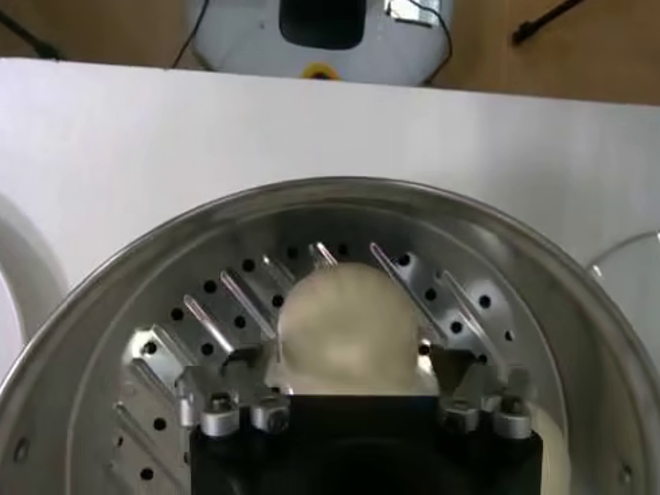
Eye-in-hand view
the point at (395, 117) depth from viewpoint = 15.6 in
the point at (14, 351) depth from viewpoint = 13.4 in
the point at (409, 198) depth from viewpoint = 7.2 in
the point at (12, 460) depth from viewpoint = 6.8 in
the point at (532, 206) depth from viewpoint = 16.2 in
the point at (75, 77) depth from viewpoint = 14.3 in
